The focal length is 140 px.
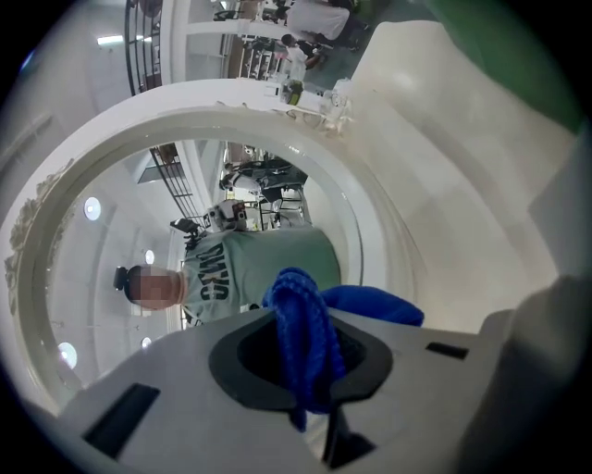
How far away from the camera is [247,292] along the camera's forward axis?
46.3 cm

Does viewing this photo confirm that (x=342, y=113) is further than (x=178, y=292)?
No

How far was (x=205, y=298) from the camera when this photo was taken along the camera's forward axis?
45.0 centimetres

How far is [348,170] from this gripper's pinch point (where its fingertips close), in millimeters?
190

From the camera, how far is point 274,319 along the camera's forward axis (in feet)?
0.28

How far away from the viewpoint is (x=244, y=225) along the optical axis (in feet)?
1.85

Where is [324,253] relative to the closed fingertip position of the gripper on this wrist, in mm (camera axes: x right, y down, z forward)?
(99, 10, 412)

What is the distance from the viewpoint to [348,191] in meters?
0.20

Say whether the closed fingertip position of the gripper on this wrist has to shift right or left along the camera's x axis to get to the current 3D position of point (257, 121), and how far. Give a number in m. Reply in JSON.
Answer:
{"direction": "left", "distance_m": 0.084}

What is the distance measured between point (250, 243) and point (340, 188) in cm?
42.6

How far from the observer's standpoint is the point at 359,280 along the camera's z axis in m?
0.16

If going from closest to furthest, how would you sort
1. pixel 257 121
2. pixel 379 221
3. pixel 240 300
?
pixel 379 221 < pixel 257 121 < pixel 240 300

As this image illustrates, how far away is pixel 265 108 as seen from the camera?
10.35 inches

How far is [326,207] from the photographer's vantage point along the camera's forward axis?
22.14 inches

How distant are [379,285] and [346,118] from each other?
39.1 cm

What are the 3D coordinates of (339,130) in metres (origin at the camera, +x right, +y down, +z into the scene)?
(0.113, -0.278, 0.312)

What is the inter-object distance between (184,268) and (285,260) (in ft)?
1.50

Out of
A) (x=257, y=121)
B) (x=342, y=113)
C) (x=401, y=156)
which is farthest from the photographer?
(x=342, y=113)

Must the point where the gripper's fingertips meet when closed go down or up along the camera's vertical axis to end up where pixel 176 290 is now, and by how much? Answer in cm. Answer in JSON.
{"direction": "down", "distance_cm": 17.7}

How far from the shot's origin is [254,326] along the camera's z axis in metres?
0.07

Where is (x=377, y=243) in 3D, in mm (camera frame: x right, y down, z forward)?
(97, 9, 153)

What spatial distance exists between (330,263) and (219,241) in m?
0.46

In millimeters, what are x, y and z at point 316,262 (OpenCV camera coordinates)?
(77, 97, 510)

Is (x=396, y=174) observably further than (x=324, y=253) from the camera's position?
No

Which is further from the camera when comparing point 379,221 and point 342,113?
point 342,113

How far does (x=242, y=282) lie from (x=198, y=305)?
21.5cm

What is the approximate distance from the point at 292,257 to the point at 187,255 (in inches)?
19.07
